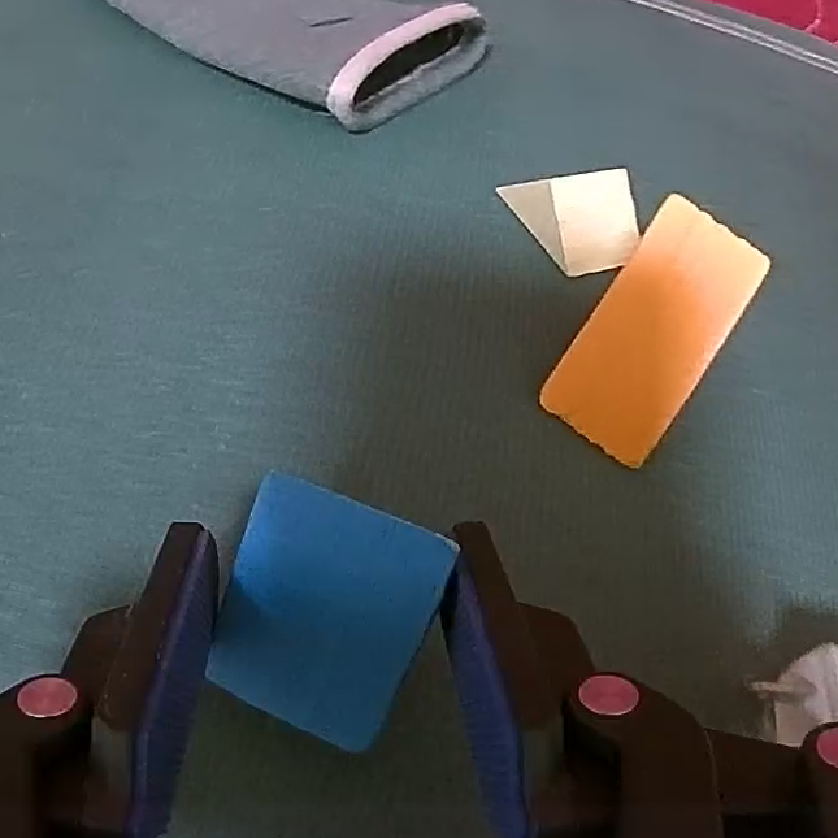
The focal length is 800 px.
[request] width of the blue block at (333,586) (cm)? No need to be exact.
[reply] About 3 centimetres.
